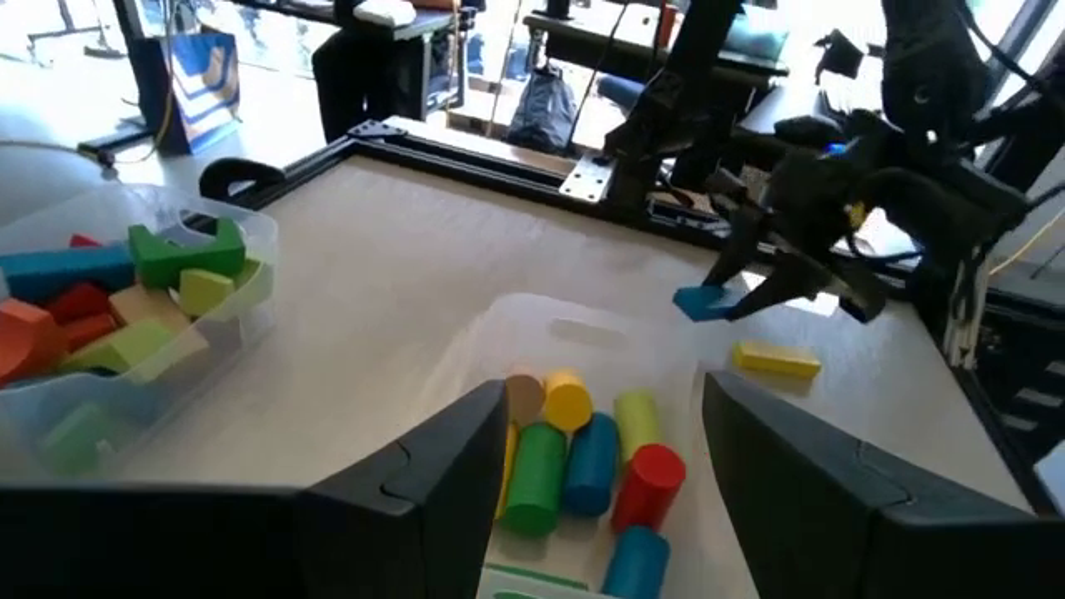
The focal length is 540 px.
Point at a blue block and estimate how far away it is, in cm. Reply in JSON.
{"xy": [704, 301], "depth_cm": 47.1}
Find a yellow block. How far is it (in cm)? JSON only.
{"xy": [756, 356], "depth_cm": 47.0}
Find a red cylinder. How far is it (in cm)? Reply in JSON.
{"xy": [653, 481], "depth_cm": 27.8}
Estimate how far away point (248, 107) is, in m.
3.042
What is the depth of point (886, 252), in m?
0.699
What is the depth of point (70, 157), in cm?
235.8
